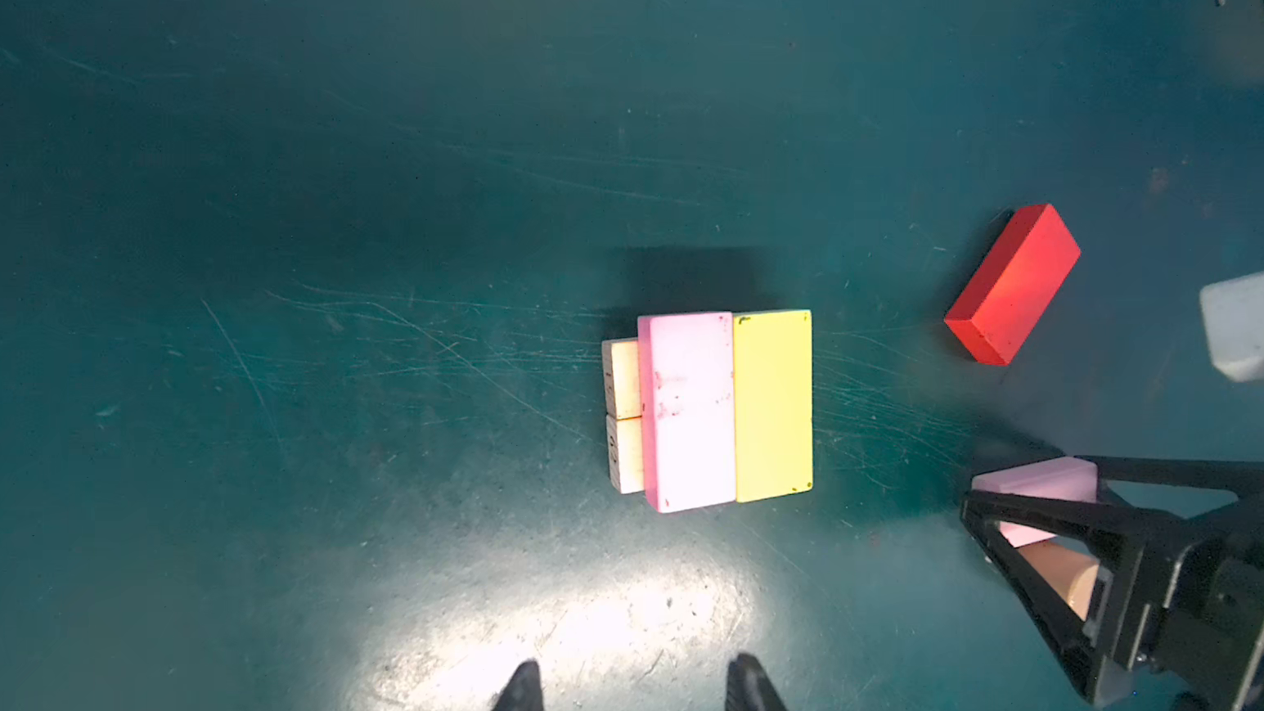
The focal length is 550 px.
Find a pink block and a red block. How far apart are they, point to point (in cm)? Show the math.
Pink block: pixel (685, 343), depth ≈ 17.6 cm
Red block: pixel (996, 312), depth ≈ 23.2 cm
Difference across the image ≈ 13.7 cm
Depth difference = 23.2 − 17.6 = 5.6 cm
Straight-line distance = √(difference across the image² + depth difference²) = √(13.7² + 5.6²) = 14.8 cm
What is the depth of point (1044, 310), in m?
0.24
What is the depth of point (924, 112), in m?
0.23
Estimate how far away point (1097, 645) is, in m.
0.18
